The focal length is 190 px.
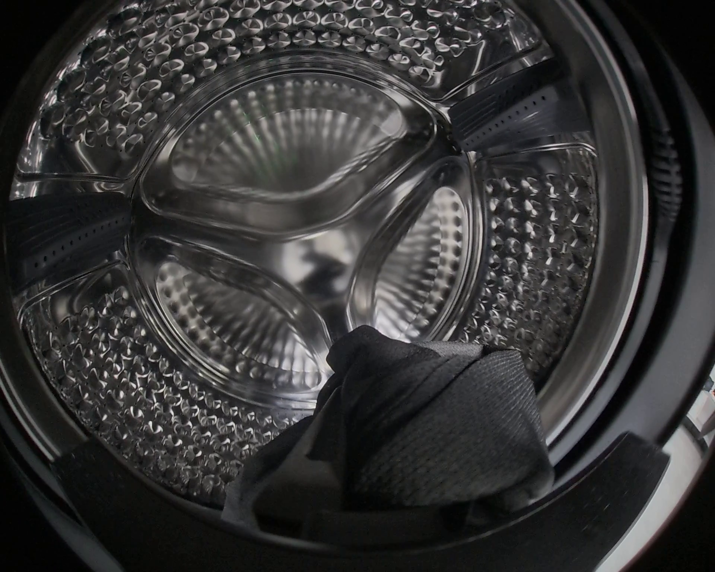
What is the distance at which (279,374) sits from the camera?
0.278m

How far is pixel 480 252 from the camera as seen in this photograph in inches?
10.57

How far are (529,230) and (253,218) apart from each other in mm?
339

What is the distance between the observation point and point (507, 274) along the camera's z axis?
23.0cm

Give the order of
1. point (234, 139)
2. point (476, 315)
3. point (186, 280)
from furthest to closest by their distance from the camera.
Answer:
point (476, 315)
point (186, 280)
point (234, 139)

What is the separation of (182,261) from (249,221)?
0.114 meters

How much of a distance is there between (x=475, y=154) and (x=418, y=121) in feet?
0.309

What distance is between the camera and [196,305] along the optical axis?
0.715 feet

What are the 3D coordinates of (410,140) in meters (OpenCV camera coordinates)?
(0.069, -0.188, 0.210)

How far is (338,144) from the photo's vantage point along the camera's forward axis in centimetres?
19.4

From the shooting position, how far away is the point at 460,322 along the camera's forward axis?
0.288 metres

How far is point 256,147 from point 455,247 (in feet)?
0.984

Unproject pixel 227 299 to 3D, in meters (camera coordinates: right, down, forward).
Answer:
(-0.172, 0.020, 0.226)

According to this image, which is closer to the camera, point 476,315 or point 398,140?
point 398,140

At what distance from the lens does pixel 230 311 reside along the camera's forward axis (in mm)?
232

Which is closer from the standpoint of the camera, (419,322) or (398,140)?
(398,140)

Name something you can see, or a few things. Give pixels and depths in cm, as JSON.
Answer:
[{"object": "drum", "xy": [299, 187], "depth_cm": 19.3}]

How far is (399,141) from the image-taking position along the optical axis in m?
0.209
